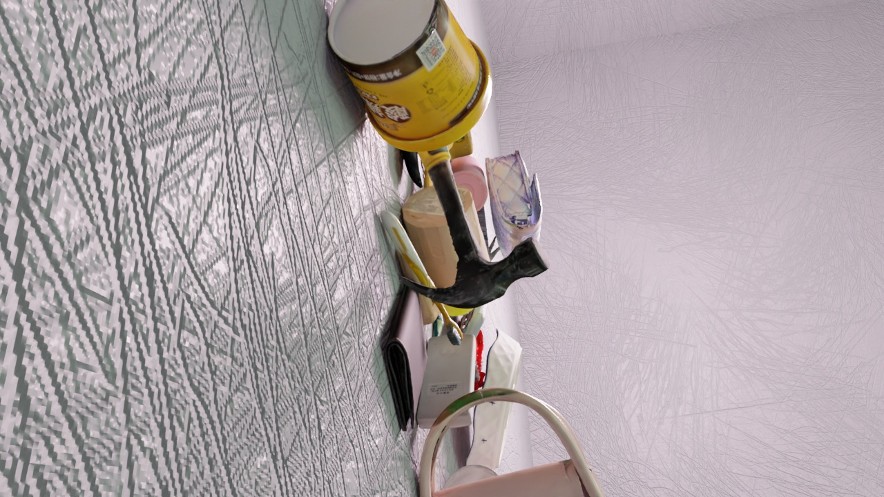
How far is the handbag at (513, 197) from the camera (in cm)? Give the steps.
Opposite edges: (491, 157), (505, 256)
Real size ≈ 15.7 cm
Size in pixels = sqrt((505 - 491)^2 + (256 - 157)^2) = 100 px
Focal length ≈ 630 px
Depth = focal length * real size / size in pixels = 630 * 15.7 / 100 = 98.9 cm
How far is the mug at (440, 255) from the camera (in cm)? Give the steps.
Opposite edges: (412, 194), (436, 317)
Real size ≈ 13.8 cm
Size in pixels = sqrt((436 - 412)^2 + (317 - 194)^2) = 125 px
Depth = focal length * real size / size in pixels = 630 * 13.8 / 125 = 69.6 cm
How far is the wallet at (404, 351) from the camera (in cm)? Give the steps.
Opposite edges: (405, 289), (405, 430)
Real size ≈ 13.4 cm
Size in pixels = 430 - 289 = 141 px
Depth = focal length * real size / size in pixels = 630 * 13.4 / 141 = 59.9 cm
